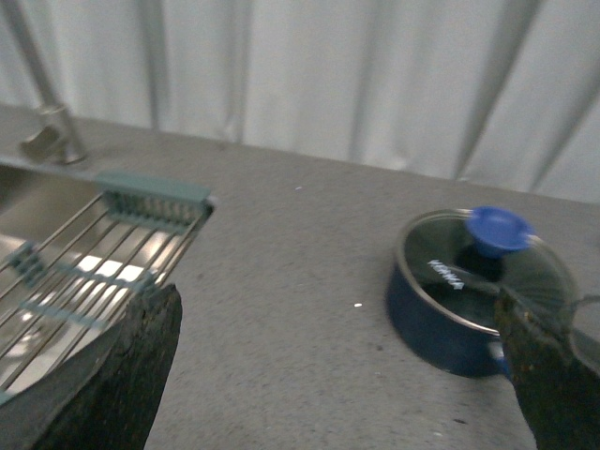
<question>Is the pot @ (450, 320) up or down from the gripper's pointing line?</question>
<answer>down</answer>
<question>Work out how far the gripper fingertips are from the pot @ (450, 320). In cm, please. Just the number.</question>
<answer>25.8</answer>
